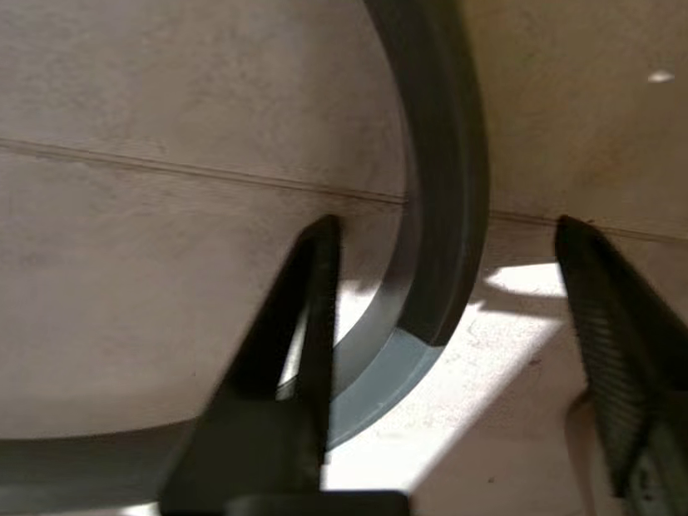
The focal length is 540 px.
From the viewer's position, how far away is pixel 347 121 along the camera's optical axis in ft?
0.37

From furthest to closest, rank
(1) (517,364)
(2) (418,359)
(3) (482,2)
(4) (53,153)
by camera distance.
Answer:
(1) (517,364) → (2) (418,359) → (4) (53,153) → (3) (482,2)

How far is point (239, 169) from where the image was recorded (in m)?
0.12

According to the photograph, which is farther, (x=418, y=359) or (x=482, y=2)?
(x=418, y=359)

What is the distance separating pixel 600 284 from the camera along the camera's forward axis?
0.10 m

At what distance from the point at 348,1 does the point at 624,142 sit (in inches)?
2.81

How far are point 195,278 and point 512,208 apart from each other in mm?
84

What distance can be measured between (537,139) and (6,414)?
0.19 m

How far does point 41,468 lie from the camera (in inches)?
7.70

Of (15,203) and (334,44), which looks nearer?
(334,44)

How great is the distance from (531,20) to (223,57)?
6.0cm

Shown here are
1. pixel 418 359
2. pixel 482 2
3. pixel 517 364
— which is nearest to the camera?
pixel 482 2

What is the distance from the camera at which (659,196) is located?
0.13m

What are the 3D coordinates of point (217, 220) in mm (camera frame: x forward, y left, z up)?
(133, 30, 9)

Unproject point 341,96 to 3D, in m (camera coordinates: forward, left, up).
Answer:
(0.109, 0.000, 0.032)

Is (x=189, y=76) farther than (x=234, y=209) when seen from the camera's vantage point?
No

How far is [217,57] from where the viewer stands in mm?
105

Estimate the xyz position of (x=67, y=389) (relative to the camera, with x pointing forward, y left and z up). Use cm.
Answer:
(18.0, 8.5, -4.1)

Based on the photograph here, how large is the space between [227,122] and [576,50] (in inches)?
2.89

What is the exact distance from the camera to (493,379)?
7.52 inches

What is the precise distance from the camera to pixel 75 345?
0.541 feet

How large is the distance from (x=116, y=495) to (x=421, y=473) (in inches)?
4.98

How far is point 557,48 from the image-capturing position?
10.4cm
